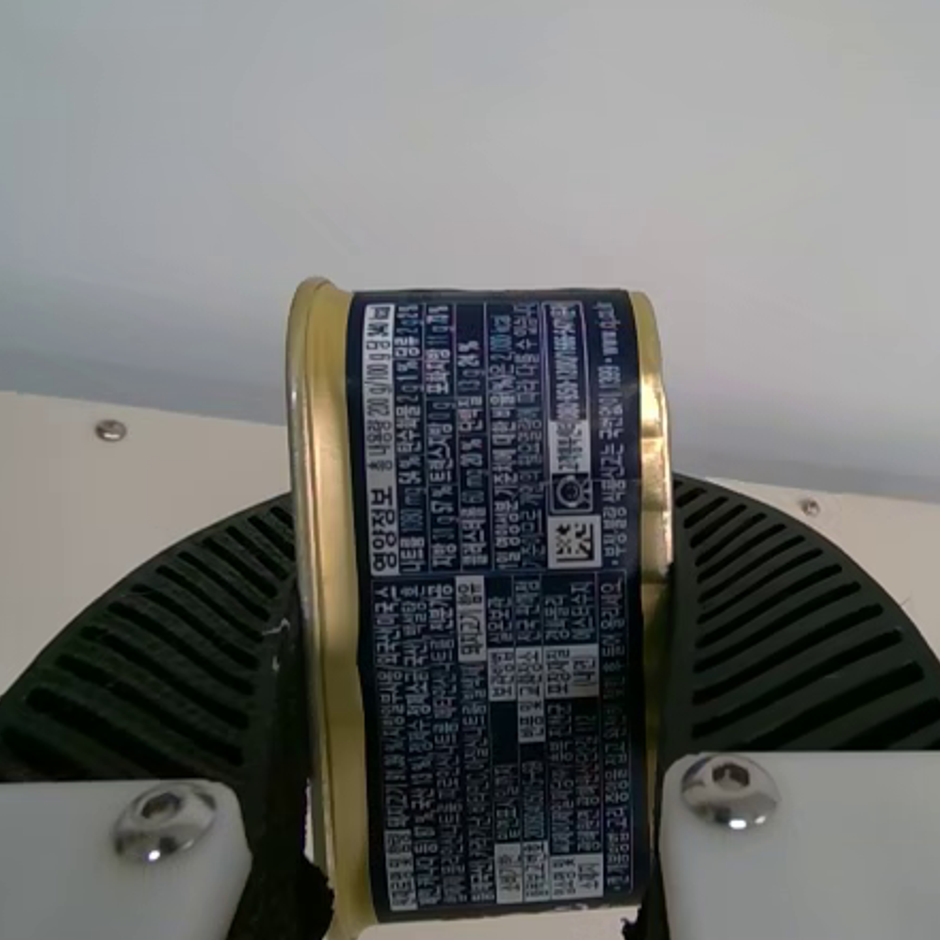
width of the can at <506, 602>? Report lengths in meters. 0.044 m
Please estimate the real-world length of the can at <506, 602>, taking its longest visible dimension. Report lengths in meters. 0.079 m
